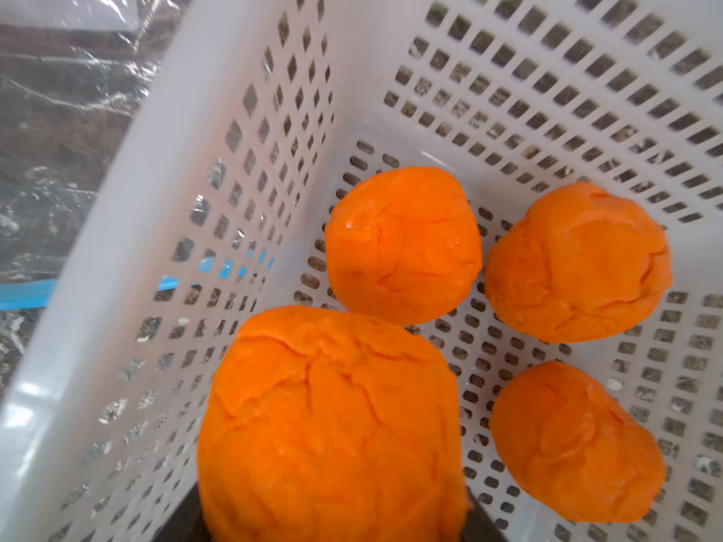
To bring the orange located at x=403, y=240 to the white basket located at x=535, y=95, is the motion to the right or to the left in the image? right
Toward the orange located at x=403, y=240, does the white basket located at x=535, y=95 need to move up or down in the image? down
